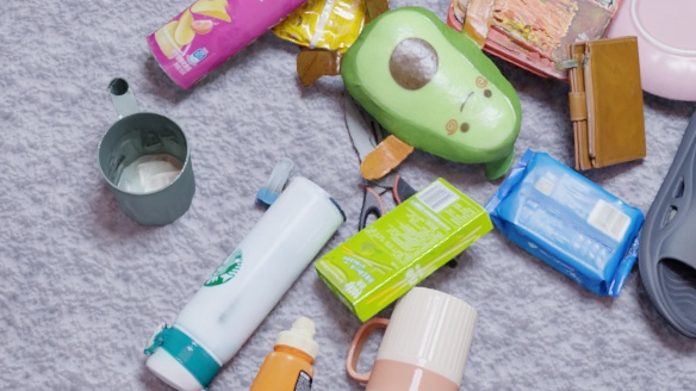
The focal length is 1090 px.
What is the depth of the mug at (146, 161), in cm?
105.7
